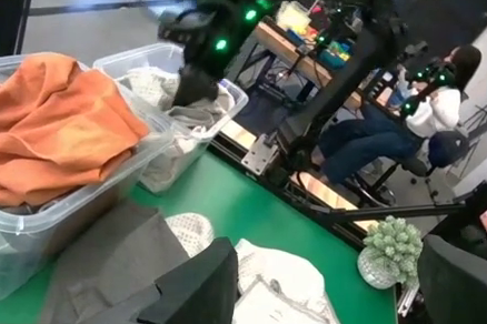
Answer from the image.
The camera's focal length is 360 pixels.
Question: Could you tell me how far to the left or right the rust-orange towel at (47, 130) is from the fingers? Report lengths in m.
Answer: 0.266 metres left

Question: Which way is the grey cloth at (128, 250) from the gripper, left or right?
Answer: left

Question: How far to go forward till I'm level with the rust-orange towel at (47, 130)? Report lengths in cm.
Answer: 27.0 centimetres

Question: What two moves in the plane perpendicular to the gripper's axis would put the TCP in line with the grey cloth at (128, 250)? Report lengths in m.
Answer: 0.236 metres left and 0.184 metres down

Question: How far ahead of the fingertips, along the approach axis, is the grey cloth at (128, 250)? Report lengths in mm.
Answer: 334 millimetres

